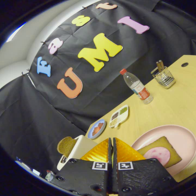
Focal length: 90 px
<question>Compare the depth of pixel column 143, row 130 and pixel column 43, row 112; which is closer to the camera?</question>
<answer>pixel column 143, row 130</answer>
<question>Compare the depth of the divided condiment dish at column 118, row 115 and the toaster at column 78, row 152; which is closer to the camera?</question>
<answer>the toaster</answer>
<question>Compare the depth of the counter at column 184, row 109 and the pink plate at column 184, row 136; which is closer to the camera?</question>
<answer>the pink plate</answer>
